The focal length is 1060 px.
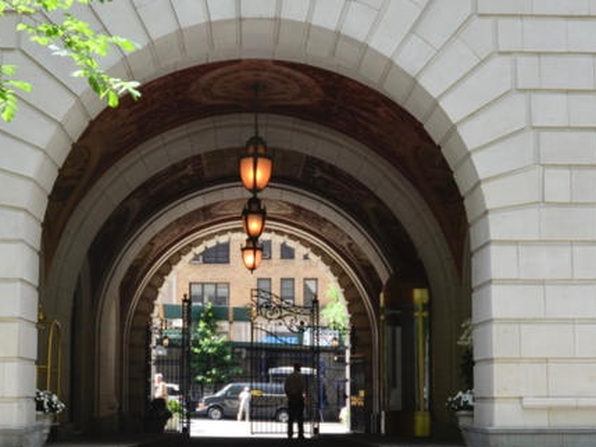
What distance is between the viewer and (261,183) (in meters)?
20.1

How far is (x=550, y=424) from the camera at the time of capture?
15190 millimetres

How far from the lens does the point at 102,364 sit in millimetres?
27977

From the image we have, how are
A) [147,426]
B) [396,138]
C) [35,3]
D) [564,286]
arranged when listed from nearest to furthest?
1. [35,3]
2. [564,286]
3. [396,138]
4. [147,426]

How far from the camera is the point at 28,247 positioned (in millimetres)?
15306

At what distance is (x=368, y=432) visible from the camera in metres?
31.3

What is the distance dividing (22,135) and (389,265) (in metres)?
13.8

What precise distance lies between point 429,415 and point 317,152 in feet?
20.8

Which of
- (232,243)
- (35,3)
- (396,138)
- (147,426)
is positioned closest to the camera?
(35,3)

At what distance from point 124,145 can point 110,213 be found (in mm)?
1697

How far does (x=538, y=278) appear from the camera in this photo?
50.5 feet

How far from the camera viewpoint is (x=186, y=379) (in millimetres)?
27770

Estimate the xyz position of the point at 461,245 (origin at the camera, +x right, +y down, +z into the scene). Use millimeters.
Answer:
(3395, 451, 22232)

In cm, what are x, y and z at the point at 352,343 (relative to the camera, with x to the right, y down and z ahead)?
(169, 376, 3323)

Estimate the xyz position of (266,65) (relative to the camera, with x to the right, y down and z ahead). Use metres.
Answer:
(-0.61, -2.98, 20.19)

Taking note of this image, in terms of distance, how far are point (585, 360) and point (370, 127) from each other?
8118 mm

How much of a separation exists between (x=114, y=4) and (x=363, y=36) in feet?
12.1

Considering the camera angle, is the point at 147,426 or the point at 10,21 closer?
the point at 10,21

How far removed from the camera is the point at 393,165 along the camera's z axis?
75.2 feet

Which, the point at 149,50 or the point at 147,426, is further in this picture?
the point at 147,426

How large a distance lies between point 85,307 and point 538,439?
553 inches

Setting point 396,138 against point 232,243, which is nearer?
point 396,138

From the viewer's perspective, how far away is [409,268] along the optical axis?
25.8 m
